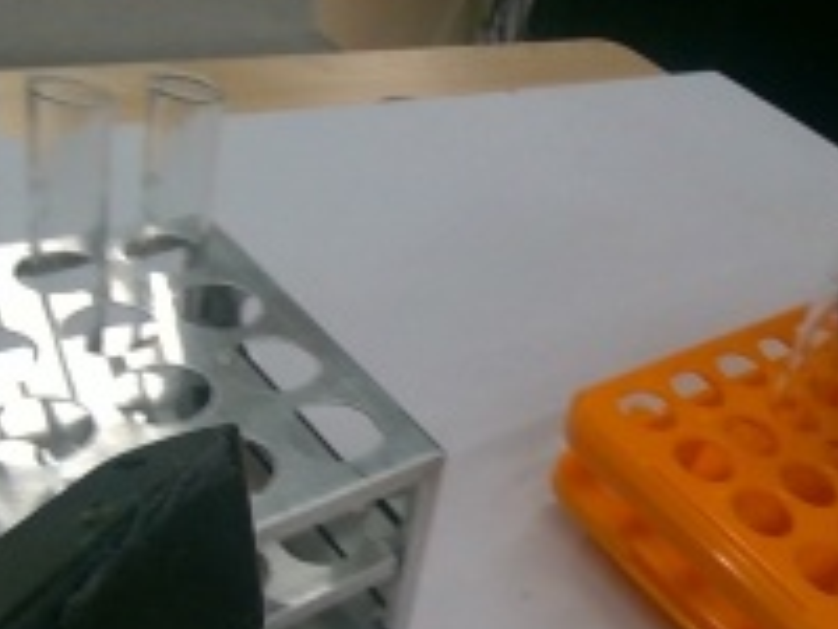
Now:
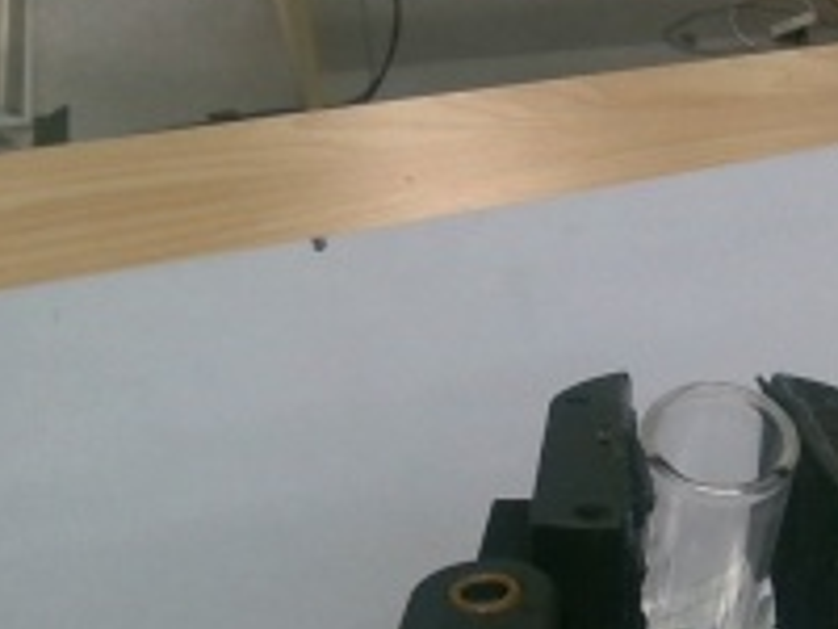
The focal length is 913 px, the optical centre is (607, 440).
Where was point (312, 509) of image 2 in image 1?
out of view
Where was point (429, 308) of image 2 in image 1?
out of view
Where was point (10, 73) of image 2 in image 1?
out of view
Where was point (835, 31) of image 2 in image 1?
hidden
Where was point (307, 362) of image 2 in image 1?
out of view
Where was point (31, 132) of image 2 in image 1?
out of view
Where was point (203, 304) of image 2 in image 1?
out of view
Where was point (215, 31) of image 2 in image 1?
out of view
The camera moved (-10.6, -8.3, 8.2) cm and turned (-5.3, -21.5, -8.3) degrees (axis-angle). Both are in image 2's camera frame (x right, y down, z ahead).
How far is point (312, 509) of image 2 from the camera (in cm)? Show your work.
Match in image 1: out of view, so can't triangulate
Depth by eye ≈ 22.0 cm
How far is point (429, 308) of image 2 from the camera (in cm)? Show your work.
Match in image 1: out of view, so can't triangulate
Depth by eye ≈ 26.6 cm
